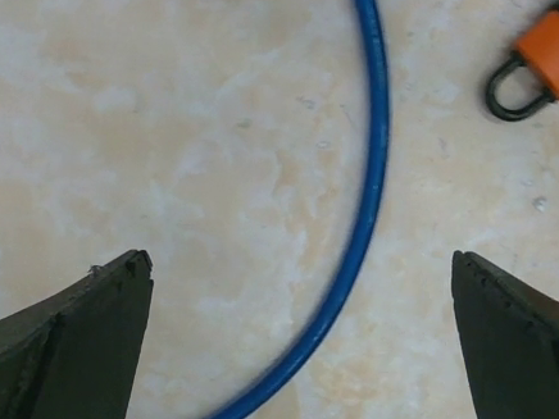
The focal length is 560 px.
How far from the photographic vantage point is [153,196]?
0.33m

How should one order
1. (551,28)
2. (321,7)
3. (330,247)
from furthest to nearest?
(330,247), (321,7), (551,28)

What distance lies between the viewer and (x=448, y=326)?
1.086ft

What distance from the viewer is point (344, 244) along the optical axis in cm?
32.7

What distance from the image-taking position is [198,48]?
1.025ft

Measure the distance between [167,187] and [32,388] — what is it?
248 millimetres

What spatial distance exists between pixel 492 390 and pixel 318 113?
0.718 feet

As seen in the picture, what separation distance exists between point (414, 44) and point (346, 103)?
49 mm

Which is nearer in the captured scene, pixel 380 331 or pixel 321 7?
pixel 321 7

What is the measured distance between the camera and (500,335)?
0.11 meters

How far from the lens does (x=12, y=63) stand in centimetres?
32.5

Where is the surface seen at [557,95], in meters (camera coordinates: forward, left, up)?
(0.285, -0.147, 0.060)

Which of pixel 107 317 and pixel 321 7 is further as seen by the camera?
pixel 321 7

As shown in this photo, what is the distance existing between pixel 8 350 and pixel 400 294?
271mm

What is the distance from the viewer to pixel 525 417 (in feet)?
0.33

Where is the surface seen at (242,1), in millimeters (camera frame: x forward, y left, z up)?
(305, 20, 115)

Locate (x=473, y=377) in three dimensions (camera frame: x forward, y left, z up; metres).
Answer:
(0.131, -0.046, -0.040)

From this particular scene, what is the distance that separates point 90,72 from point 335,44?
5.57 inches

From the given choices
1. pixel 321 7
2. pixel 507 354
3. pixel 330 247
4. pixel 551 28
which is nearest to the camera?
pixel 507 354

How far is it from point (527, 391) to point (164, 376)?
29.1 cm

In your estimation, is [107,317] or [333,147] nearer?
[107,317]

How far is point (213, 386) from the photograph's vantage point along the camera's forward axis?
0.35m

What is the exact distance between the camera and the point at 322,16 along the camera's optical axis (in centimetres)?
30.2
